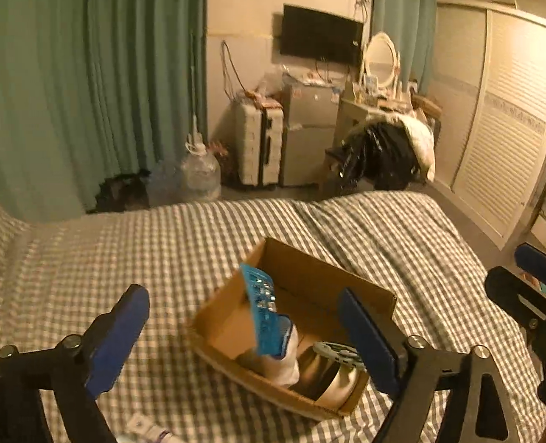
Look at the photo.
<question>How long would a straight line from the spot at pixel (189, 237) to the spot at pixel (182, 210) be in metres? Just the number.</question>
<answer>0.102</answer>
<question>Camera distance of the spot at pixel (391, 134) in metres? Just the number.</question>
<answer>1.166</answer>
<question>Is the spot at pixel (189, 237) less than 0.83 m away from where the picture was taken?</question>
<answer>Yes</answer>
